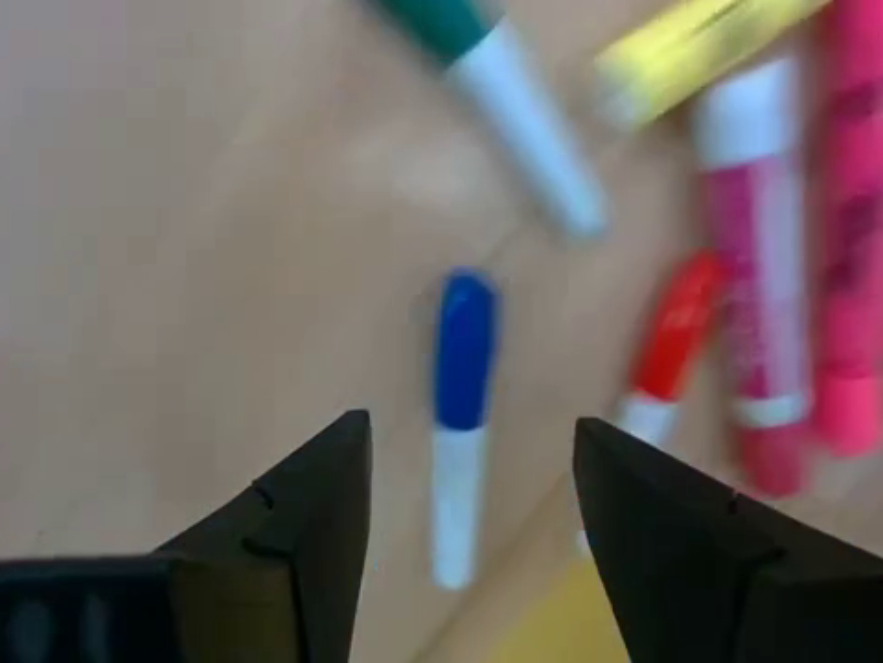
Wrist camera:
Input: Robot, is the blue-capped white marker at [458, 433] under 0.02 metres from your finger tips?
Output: no
